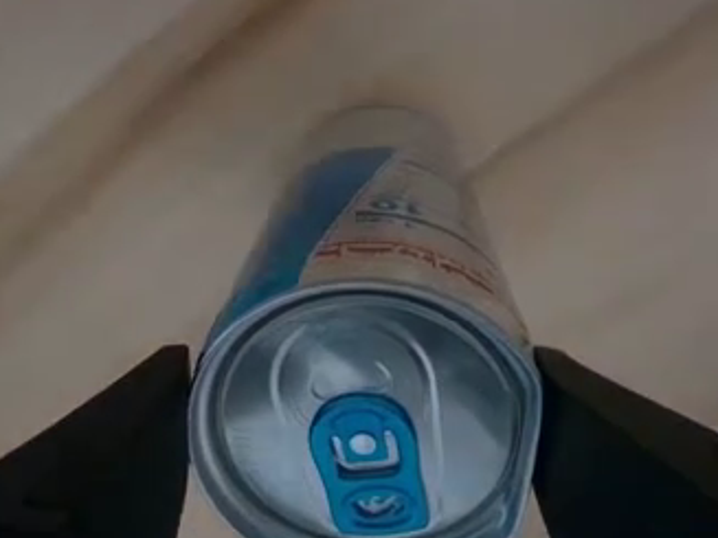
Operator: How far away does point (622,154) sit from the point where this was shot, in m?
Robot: 0.236m
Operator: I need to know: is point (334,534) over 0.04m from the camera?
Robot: Yes
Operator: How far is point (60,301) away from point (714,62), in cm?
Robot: 22.3cm
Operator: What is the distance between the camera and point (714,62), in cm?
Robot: 22.9cm
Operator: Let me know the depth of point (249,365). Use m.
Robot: 0.101m
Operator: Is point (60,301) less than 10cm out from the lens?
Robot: No
